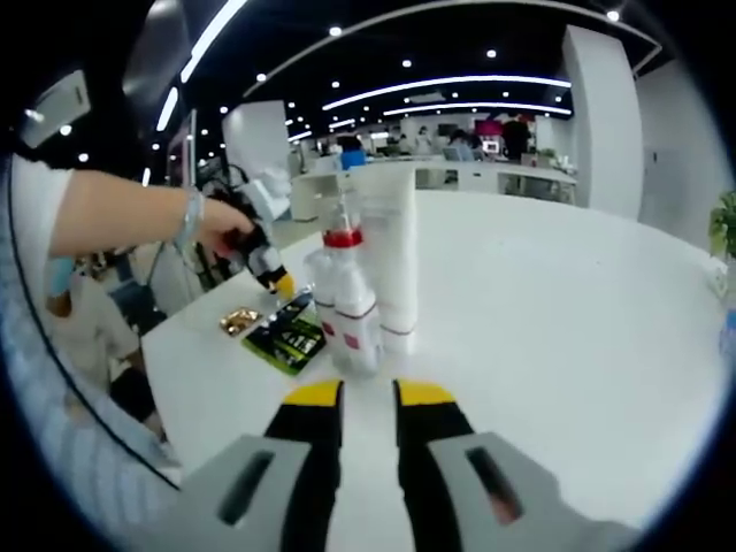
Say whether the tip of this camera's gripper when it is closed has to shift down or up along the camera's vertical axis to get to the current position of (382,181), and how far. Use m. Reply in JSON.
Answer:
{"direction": "up", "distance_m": 0.127}

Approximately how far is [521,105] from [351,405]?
18.657 ft

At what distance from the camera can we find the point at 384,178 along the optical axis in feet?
0.563

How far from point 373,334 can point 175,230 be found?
260 millimetres

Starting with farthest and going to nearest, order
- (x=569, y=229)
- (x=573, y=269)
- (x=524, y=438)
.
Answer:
1. (x=569, y=229)
2. (x=573, y=269)
3. (x=524, y=438)

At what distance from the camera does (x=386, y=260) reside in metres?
0.202

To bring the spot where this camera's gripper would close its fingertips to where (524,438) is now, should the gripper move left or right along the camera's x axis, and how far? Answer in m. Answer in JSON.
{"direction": "right", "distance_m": 0.121}

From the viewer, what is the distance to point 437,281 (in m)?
0.386

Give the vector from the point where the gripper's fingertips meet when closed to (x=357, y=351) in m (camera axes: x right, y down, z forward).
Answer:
(-0.022, 0.013, 0.082)

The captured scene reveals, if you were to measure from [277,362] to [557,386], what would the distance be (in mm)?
313

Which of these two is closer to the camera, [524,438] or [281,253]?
[524,438]

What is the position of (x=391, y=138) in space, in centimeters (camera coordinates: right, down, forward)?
(49.9, -300.1, 466.9)

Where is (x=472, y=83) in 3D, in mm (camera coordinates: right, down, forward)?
(1945, -3623, 3153)

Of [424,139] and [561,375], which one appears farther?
[424,139]

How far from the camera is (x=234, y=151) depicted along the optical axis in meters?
3.285

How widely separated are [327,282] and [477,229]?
1.747 feet

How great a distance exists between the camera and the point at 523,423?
0.491 feet

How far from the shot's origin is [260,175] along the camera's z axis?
29.4 centimetres

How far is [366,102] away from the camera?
172.44 inches

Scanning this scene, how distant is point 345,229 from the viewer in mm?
217

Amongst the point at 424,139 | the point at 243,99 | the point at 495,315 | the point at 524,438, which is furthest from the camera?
the point at 424,139

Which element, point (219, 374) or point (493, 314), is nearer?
point (219, 374)

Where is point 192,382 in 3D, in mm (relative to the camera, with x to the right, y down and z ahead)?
(-229, 139, 229)

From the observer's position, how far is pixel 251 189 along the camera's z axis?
11.31 inches

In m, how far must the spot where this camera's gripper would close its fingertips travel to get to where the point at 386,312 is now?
0.105

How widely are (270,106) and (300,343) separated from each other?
4545 millimetres

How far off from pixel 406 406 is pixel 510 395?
16.4cm
